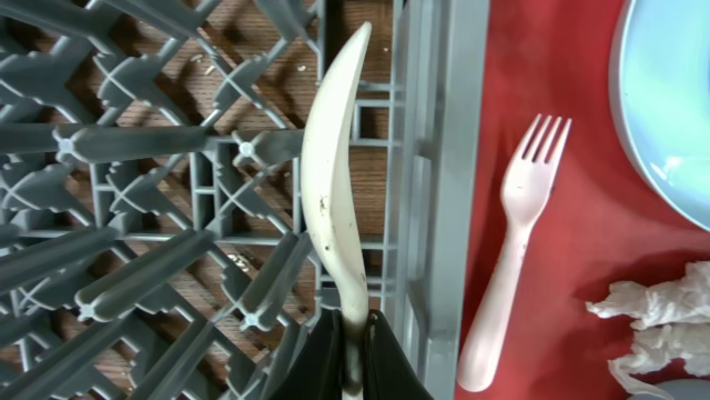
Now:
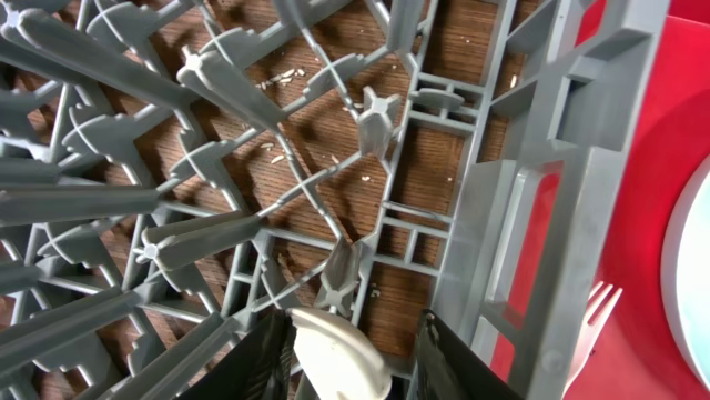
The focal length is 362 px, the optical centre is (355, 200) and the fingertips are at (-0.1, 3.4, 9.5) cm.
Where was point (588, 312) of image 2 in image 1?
[540, 149]
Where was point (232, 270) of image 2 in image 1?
[192, 185]
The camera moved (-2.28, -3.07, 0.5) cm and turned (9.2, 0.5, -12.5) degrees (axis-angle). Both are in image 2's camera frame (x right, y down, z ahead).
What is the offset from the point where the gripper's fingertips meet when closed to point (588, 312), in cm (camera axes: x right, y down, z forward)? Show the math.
In image 1: (540, 149)
Lens distortion: small
With the camera's turn undone = (540, 149) rotated by (-9.2, -0.5, 12.5) degrees = (536, 248)
Disparity in y = 248 − 312 = -64 px
Pixels from centre = 248 − 200 = 48 px
Depth = (focal length × move down − pixels from centre × move ahead) ÷ disparity = (362 × (-3.07) − 48 × 0.5) ÷ (-64) = (-1111.34 − 24) ÷ (-64) = -1135.34 ÷ (-64) = 17.7 cm
Right of the camera ≈ 11.6 cm
Down from the camera ≈ 5.5 cm
From the fingertips = (right, down, depth) − fingertips = (11.6, 5.5, 17.7) − (-0.1, 3.4, 9.5) = (11.7, 2.1, 8.2) cm
Between the fingers? no
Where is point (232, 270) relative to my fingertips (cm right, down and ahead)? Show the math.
In image 1: (192, 185)
Lens distortion: small
With the camera's turn undone = (192, 185) rotated by (-9.2, -0.5, 12.5) degrees = (189, 207)
Disparity in y = 207 − 270 = -63 px
Pixels from centre = 207 − 200 = 7 px
Depth = (focal length × move down − pixels from centre × move ahead) ÷ disparity = (362 × (-3.07) − 7 × 0.5) ÷ (-63) = (-1111.34 − 3.5) ÷ (-63) = -1114.84 ÷ (-63) = 17.7 cm
Right of the camera = (x − centre x) × depth ÷ focal length = (232 − 355) × 17.7 ÷ 362 = -6.0 cm
Down from the camera = (y − centre y) × depth ÷ focal length = (270 − 200) × 17.7 ÷ 362 = 3.4 cm
From the fingertips = (right, down, depth) − fingertips = (-6.0, 3.4, 17.7) − (-0.1, 3.4, 9.5) = (-5.9, 0.0, 8.2) cm
Between the fingers? no
